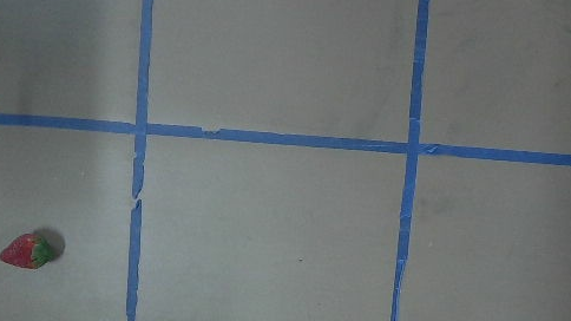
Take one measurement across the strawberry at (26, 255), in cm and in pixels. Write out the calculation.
Physical size ≈ 3.1 cm
Edge pixels: (16, 238), (34, 268)
Size in the image = √((34 - 16)² + (268 - 238)²) = 35 px
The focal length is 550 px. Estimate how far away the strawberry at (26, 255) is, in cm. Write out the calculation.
Depth = focal length × physical size / size in the image = 550 × 3.1 / 35 = 48.7 cm
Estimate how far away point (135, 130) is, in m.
0.486
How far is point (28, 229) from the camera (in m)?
0.494
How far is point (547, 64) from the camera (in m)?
0.483
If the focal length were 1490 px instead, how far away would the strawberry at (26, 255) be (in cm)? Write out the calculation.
Depth = focal length × physical size / size in the image = 1490 × 3.1 / 35 = 132.0 cm
